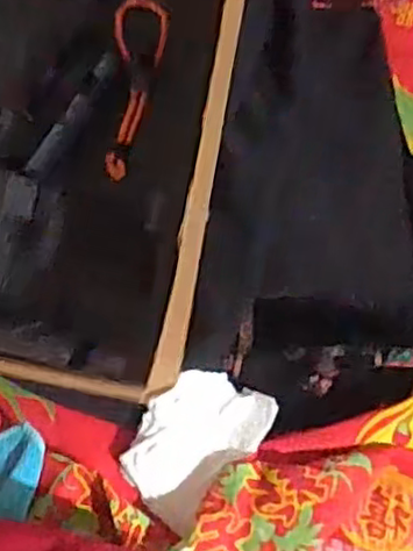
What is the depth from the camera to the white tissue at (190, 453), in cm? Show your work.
Opposite edges: (272, 397), (166, 525)
Physical span across the view ≈ 12.3 cm
Span in the image = √((272 - 166)² + (525 - 397)²) = 166 px
Focal length ≈ 760 px
Distance = focal length × physical span / span in the image = 760 × 12.3 / 166 = 56.3 cm
